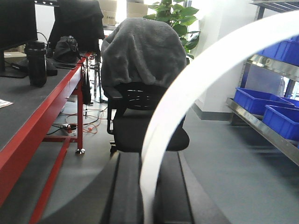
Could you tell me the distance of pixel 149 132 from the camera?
0.09 metres

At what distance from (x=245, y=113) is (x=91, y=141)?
1463 millimetres

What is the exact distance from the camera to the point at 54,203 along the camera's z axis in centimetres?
142.2

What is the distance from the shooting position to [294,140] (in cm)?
171.7

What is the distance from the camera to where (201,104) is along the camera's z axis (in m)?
2.68

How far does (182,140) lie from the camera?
1.49 meters

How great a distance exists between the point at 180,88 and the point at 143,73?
1616 millimetres

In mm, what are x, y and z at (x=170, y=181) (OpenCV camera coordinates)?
(10, 28, 82)

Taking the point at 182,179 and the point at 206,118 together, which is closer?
the point at 182,179

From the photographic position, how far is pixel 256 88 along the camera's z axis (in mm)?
2565

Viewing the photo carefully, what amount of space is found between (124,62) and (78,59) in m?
0.34

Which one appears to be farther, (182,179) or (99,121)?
(99,121)

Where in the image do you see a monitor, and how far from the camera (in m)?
(16,23), 1.206 m

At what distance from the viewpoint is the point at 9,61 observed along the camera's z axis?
1389 mm

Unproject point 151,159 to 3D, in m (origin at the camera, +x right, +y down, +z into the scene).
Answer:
(0.003, 0.022, 0.086)

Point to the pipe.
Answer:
(161, 126)

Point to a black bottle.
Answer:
[37,63]

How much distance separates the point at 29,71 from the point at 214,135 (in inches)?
74.44

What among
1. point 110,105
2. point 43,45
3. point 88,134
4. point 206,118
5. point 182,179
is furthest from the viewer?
point 206,118

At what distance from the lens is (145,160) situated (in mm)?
87
